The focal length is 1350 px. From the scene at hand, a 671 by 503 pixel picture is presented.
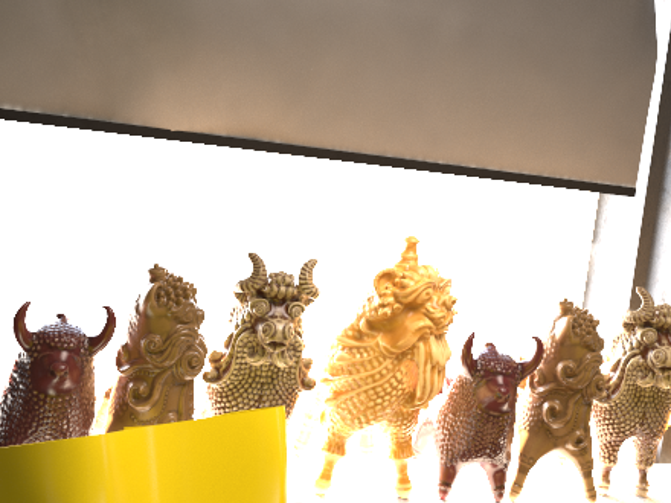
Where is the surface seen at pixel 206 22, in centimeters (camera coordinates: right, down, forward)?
(-35, -62, 364)

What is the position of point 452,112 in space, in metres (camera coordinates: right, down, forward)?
(0.34, -0.41, 3.96)

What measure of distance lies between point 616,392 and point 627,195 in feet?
2.70

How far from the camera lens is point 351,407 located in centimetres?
331

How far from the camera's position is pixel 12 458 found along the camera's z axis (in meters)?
2.29

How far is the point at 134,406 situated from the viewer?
123 inches

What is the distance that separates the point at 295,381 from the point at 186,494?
766mm

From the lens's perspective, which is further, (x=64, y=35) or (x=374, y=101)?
(x=374, y=101)

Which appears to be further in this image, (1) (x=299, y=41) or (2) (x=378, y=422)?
(1) (x=299, y=41)

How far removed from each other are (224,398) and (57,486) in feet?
3.26

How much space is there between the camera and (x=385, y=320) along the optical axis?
3.26m

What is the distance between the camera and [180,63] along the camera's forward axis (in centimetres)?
365

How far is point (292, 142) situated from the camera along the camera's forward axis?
382 cm

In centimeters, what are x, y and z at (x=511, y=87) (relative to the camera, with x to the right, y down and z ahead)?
(53, -49, 401)

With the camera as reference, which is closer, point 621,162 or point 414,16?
point 414,16

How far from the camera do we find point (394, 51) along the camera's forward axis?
3861 millimetres

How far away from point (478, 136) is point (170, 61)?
960 mm

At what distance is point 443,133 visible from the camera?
13.0ft

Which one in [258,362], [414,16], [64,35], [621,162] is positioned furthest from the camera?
[621,162]

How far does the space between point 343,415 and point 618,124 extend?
1429 mm

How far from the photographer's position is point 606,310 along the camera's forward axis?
4400 mm

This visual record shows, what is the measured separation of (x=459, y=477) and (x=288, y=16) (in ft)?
4.39

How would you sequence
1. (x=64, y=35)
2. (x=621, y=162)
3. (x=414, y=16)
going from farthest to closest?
(x=621, y=162), (x=414, y=16), (x=64, y=35)
